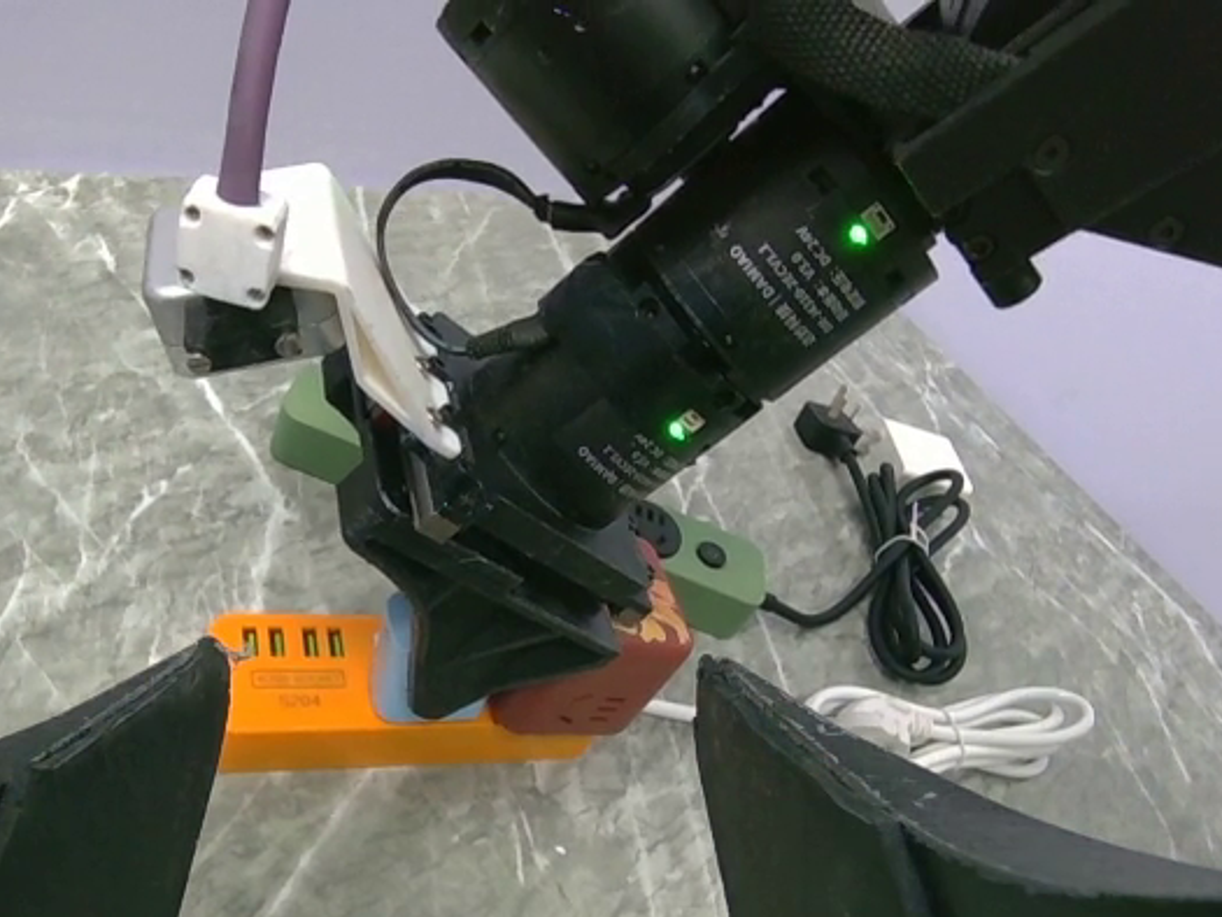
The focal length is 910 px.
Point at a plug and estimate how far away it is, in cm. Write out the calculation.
Position in the image: (827, 429)
Edges: (817, 403), (844, 460)
Apparent span = √((844 − 817)² + (460 − 403)²) = 63 px
Real span ≈ 4.2 cm
Distance from the camera = focal length × real span / apparent span = 910 × 4.2 / 63 = 60.7 cm
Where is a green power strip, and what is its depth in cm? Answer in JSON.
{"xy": [718, 569], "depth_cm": 44.8}
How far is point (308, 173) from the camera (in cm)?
20.7
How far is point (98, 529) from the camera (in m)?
0.371
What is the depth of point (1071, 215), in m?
0.172
